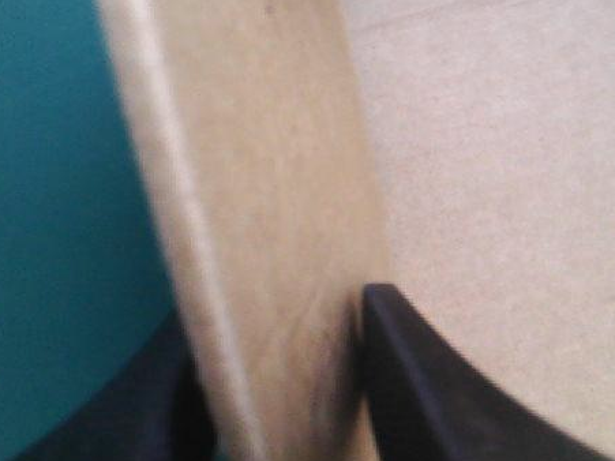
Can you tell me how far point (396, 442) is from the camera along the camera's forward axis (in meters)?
0.099

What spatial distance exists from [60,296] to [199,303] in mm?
114

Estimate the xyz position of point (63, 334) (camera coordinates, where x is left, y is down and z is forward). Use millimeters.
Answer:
(64, 27, 179)

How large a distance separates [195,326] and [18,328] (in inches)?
4.74

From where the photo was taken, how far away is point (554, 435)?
0.247 ft

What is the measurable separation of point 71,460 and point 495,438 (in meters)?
0.044

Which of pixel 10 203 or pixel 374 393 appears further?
pixel 10 203

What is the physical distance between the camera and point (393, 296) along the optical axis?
0.369ft

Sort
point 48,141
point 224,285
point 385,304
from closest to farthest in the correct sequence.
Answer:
point 224,285 → point 385,304 → point 48,141

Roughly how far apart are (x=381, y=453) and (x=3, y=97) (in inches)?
4.69

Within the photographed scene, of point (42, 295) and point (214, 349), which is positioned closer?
point (214, 349)

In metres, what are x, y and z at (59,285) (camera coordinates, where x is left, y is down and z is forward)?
(0.064, 0.014, 0.175)

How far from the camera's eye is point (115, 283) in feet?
0.574

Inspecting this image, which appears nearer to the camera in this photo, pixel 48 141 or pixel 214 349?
pixel 214 349

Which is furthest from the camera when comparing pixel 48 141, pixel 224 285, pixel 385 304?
pixel 48 141

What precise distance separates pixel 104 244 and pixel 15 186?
0.026 m

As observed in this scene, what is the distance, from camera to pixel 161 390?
8.6 cm

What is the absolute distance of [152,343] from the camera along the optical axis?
9.9 centimetres

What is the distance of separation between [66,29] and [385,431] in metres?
0.115

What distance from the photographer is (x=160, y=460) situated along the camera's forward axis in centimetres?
7.7

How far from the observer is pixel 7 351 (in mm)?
180

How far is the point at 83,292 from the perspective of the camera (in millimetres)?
175

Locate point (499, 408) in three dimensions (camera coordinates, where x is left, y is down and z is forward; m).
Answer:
(-0.022, 0.020, 0.081)
